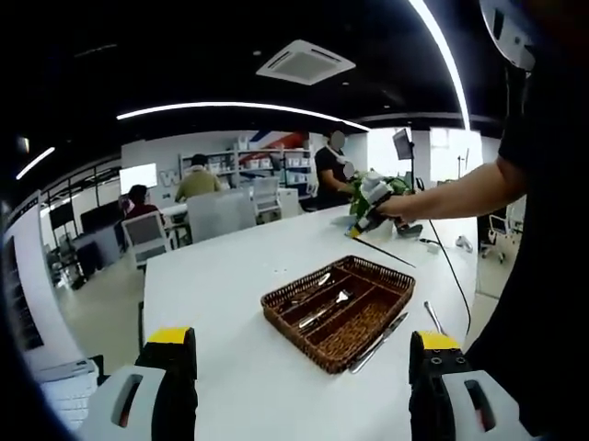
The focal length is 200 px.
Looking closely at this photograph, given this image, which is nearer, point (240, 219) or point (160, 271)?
point (160, 271)

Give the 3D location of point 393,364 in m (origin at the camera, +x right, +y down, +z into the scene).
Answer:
(0.168, 0.241, 0.293)

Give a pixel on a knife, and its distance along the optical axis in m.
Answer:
(381, 340), 0.356 m

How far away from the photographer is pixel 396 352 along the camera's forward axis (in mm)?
319

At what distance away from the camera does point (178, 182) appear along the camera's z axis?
4.214m

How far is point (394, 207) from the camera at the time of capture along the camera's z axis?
16.70 inches

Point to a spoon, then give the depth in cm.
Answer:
(323, 279), 57.3 cm

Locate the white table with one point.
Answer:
(222, 304)

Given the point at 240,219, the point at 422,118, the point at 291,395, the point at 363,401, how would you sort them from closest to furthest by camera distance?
the point at 363,401, the point at 291,395, the point at 240,219, the point at 422,118

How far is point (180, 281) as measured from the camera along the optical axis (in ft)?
1.978

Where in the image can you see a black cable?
(455, 276)

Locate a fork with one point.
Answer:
(342, 297)

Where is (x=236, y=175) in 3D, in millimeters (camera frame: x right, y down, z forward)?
(-1923, -1774, 4930)

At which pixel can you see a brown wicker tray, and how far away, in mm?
(361,324), 404 mm

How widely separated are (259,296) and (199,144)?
544.4cm

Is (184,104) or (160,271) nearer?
(160,271)

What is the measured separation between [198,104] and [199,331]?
3.790m

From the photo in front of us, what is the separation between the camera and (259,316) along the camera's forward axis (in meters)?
0.456

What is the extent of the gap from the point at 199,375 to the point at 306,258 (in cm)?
56.7

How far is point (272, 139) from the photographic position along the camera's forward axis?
17.652ft

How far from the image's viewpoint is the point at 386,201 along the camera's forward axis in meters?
0.442

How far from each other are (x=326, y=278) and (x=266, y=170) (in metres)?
5.400

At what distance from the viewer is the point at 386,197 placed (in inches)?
17.61
